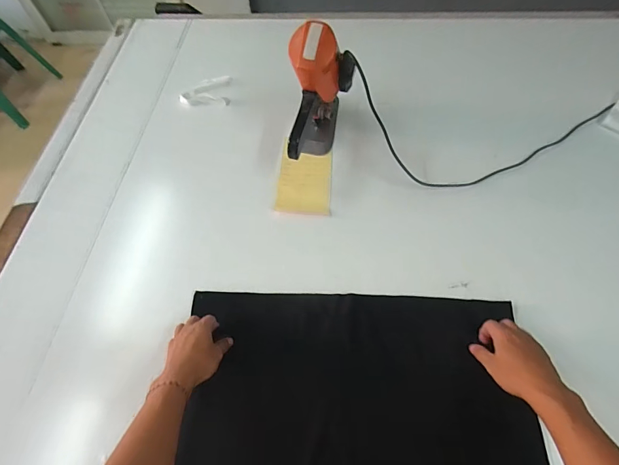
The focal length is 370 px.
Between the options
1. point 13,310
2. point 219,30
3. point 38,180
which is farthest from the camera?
point 219,30

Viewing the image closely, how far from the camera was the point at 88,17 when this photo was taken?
1.999 metres

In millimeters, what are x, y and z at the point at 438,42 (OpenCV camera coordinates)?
(244, -360, 692)

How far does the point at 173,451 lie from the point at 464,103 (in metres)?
0.746

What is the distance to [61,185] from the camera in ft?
2.481

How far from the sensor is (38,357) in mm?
596

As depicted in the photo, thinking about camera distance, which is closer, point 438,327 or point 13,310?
point 438,327

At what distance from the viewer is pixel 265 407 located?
1.746 feet

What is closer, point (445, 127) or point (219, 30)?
point (445, 127)

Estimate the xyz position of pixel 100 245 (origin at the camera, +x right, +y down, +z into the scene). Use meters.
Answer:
(-0.399, 0.024, 0.698)

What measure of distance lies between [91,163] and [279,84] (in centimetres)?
45.7

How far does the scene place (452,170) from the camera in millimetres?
750

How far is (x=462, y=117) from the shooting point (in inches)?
28.92

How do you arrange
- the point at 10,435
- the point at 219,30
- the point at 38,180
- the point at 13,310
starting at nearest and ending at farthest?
the point at 10,435 < the point at 13,310 < the point at 38,180 < the point at 219,30

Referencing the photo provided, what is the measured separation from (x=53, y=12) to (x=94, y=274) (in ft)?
6.613

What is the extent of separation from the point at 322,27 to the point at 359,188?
0.294 meters

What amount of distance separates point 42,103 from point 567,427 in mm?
2355

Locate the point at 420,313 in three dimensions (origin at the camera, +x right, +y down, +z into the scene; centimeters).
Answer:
(17.9, 13.0, 58.9)

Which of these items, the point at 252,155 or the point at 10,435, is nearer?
the point at 10,435

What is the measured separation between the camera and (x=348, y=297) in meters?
0.607

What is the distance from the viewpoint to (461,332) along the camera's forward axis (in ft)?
1.870

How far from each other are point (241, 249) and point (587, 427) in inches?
22.63

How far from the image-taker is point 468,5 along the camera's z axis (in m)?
1.614
